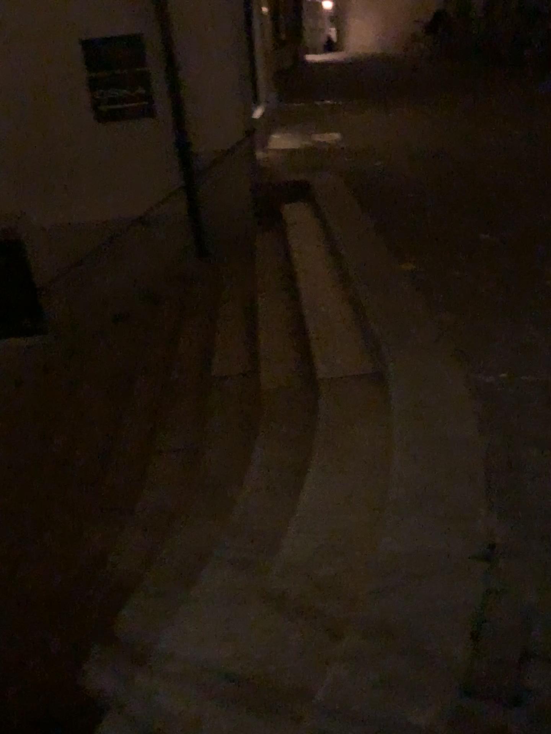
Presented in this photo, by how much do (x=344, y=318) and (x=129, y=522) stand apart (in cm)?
165

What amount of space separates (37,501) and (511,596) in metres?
3.36

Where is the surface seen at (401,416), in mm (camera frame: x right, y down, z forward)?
(494, 220, 2355)

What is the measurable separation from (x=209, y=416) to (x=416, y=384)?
1.46 metres

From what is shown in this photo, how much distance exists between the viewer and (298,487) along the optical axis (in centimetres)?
254

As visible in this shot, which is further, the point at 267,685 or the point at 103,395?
the point at 103,395

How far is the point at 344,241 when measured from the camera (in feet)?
14.5

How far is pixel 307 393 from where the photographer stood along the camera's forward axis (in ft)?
10.6

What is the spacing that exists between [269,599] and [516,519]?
787mm

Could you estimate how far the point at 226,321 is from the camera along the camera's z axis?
15.3 feet

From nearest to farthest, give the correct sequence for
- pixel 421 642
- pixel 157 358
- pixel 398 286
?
1. pixel 421 642
2. pixel 398 286
3. pixel 157 358

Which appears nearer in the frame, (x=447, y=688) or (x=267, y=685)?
(x=447, y=688)

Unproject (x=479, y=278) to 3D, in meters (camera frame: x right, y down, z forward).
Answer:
(1.20, -0.47, 3.55)

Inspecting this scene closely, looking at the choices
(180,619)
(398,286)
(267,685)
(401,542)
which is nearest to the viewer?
(267,685)

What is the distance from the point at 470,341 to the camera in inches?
112

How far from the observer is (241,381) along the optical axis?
3705mm

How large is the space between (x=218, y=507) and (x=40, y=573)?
3.89 feet

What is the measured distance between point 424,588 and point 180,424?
2356 millimetres

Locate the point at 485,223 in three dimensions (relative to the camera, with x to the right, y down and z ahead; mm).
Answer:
(1551, -997, 4473)

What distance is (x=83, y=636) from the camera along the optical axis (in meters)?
2.45

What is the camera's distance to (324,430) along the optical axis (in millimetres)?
2818

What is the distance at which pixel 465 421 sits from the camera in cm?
229

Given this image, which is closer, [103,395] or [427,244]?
[427,244]
